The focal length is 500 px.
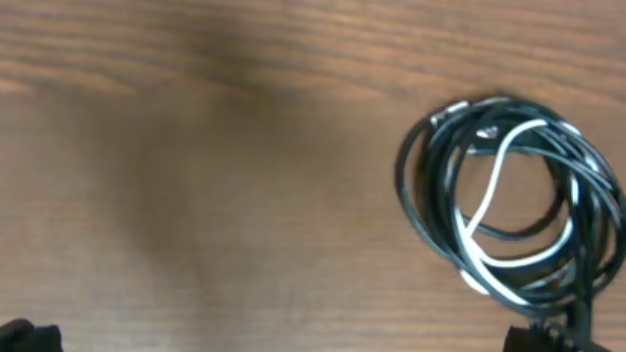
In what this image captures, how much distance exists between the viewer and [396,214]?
0.316 metres

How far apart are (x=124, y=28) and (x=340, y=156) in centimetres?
16.0

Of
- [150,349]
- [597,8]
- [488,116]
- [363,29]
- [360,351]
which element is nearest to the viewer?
[150,349]

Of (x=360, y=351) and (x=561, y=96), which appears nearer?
(x=360, y=351)

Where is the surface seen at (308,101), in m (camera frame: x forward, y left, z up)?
(0.321, 0.003, 0.048)

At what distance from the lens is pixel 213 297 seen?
0.923 feet

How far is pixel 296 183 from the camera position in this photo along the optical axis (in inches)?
12.09

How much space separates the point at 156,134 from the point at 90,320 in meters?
0.112

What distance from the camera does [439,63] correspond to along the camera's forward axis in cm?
34.8

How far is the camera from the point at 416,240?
1.033ft

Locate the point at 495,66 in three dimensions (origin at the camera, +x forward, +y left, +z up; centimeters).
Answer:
(35.8, -12.9, 7.8)

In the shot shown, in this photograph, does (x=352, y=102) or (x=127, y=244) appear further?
(x=352, y=102)

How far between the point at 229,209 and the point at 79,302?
0.097m

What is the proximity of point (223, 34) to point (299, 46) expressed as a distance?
5.1 cm

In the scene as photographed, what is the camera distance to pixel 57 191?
0.908ft

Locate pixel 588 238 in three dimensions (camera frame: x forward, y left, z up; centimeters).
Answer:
(32.8, -17.7, -4.0)

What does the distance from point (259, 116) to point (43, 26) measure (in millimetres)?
146

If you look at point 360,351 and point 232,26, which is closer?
point 360,351

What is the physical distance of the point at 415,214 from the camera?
315mm

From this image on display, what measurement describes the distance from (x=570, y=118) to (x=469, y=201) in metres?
0.104

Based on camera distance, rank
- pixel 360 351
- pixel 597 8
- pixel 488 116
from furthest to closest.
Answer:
pixel 597 8 → pixel 488 116 → pixel 360 351

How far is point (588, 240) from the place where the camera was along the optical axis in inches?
12.91

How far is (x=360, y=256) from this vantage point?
0.305 m
